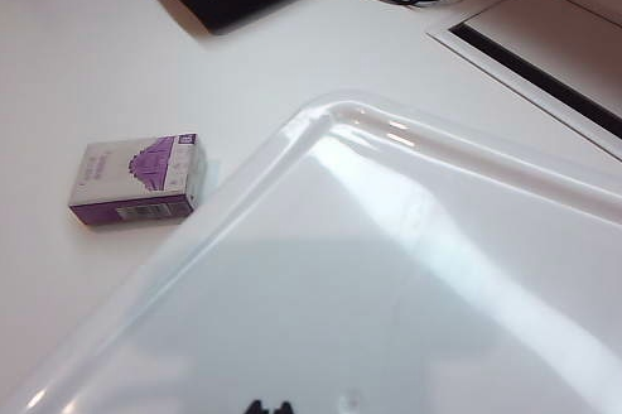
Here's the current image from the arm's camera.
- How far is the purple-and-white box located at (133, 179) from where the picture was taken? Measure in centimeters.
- About 35.5 cm
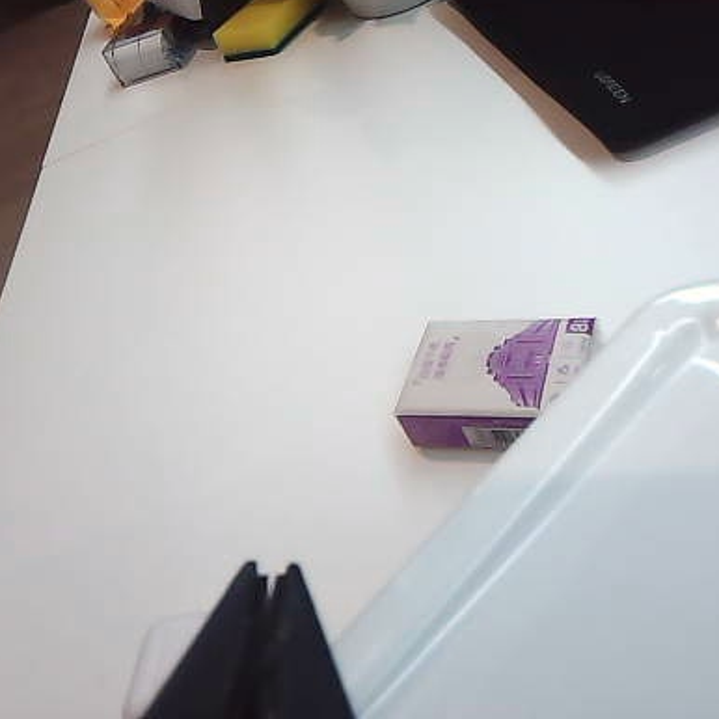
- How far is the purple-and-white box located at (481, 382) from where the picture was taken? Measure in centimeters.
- About 33.6 cm
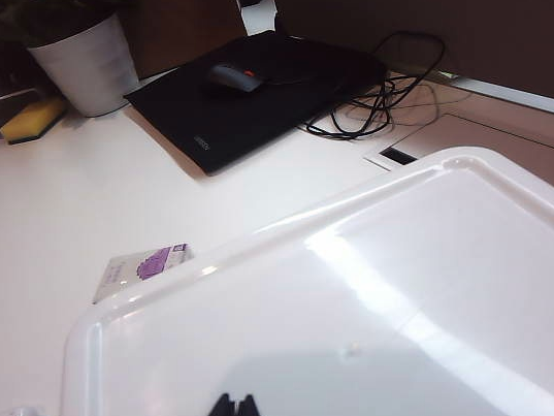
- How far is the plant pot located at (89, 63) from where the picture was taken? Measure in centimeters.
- About 75.4 cm
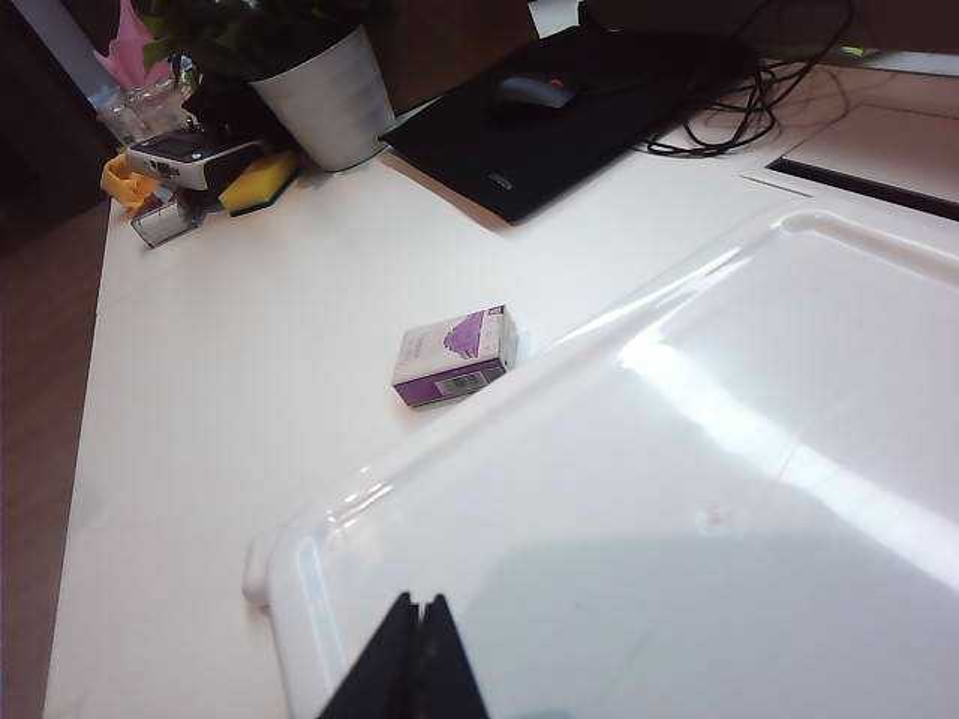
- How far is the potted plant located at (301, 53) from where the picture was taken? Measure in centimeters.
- About 78.6 cm
